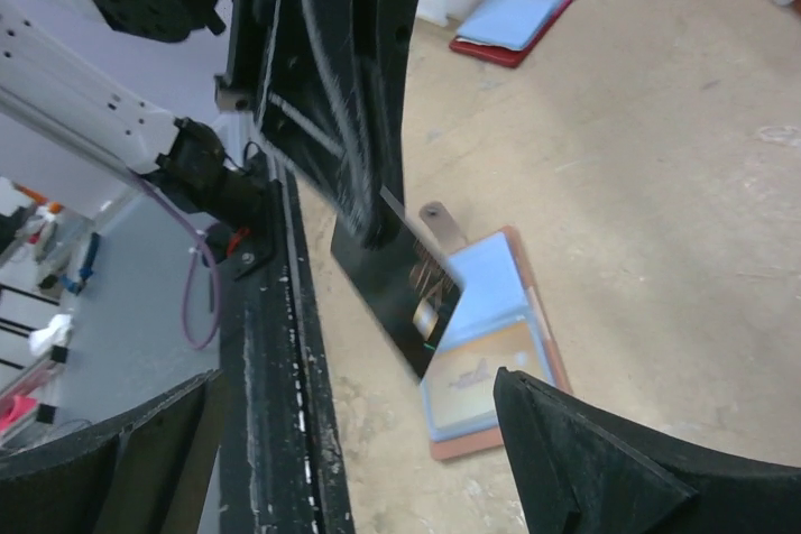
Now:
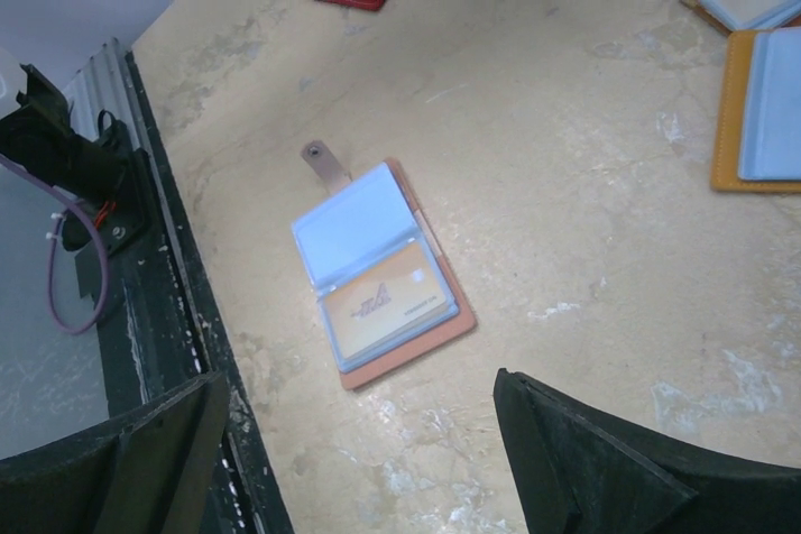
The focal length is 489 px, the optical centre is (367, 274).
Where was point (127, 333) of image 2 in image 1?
[242, 354]
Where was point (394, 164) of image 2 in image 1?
[512, 233]
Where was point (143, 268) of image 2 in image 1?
[264, 295]
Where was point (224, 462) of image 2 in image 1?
[311, 500]
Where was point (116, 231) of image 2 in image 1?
[245, 257]
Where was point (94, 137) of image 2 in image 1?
[239, 165]
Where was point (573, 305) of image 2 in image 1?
[693, 427]
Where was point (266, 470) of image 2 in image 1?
[348, 516]
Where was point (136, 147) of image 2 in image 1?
[272, 178]
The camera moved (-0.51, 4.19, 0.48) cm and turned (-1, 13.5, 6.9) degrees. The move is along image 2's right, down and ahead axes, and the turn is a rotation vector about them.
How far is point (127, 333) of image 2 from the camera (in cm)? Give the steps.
In image 1: (242, 354)
Lens distortion: small
Without the rotation = (242, 354) rotated by (1, -13.5, -6.9) degrees = (121, 375)
Parallax in y = 375 - 333 = 42 px
Pixels from centre = 375 - 274 = 101 px
Depth = (focal length * move down - pixels from centre * move ahead) / parallax = (489 * 4.19 - 101 * 0.48) / 42 = (2048.91 - 48.48) / 42 = 2000.43 / 42 = 47.6 cm
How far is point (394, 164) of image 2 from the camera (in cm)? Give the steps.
In image 1: (512, 233)
Lens distortion: small
Without the rotation = (512, 233) rotated by (1, -13.5, -6.9) degrees = (387, 216)
Parallax in y = 216 - 164 = 52 px
Pixels from centre = 216 - 274 = -58 px
Depth = (focal length * move down - pixels from centre * move ahead) / parallax = (489 * 4.19 - (-58) * 0.48) / 52 = (2048.91 - (-27.84)) / 52 = 2076.75 / 52 = 39.9 cm
